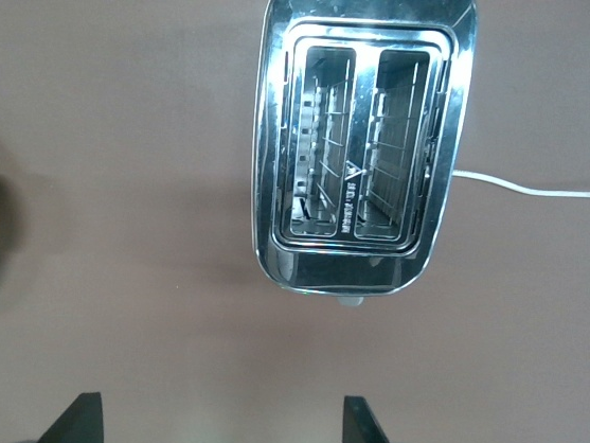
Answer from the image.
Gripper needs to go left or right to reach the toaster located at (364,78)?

Right.

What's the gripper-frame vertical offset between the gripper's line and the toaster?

17.1 centimetres up.

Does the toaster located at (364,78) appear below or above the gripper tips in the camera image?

Above.

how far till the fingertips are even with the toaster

15.1 centimetres.

